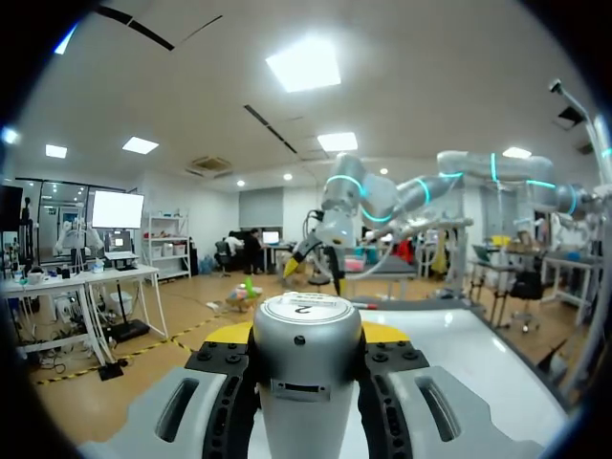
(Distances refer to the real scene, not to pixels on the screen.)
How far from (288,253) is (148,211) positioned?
3354 millimetres

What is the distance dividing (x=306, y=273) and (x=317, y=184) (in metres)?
2.418

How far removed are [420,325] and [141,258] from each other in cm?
484.3

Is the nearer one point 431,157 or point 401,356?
point 401,356

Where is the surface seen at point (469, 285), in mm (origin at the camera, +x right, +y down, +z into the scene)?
(2713, 838, 2589)

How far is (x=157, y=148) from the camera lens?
2.609 m

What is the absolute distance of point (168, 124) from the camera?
2.039m

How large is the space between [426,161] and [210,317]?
472.9 centimetres

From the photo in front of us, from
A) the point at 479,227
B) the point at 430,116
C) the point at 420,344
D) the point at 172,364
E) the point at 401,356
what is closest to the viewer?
the point at 401,356

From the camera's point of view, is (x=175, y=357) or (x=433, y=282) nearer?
(x=175, y=357)

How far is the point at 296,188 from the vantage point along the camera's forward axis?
17.115 feet

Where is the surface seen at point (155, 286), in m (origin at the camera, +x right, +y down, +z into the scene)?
(-1.446, 0.468, 1.441)

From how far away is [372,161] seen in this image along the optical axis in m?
3.776

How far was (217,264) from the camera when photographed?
5.103m

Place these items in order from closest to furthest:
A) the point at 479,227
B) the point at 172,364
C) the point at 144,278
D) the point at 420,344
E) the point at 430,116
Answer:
1. the point at 420,344
2. the point at 172,364
3. the point at 430,116
4. the point at 144,278
5. the point at 479,227

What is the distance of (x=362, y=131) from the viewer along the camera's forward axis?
2.782 meters

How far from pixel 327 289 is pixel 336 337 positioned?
3562 millimetres

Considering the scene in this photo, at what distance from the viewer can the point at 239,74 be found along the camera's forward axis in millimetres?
1449

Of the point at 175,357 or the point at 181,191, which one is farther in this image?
the point at 181,191

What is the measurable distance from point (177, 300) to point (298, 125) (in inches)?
128.62

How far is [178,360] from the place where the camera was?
1208 mm

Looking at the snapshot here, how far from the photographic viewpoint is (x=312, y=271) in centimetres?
402.9

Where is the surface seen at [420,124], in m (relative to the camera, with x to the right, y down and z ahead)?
(1.610, -1.639, 2.330)
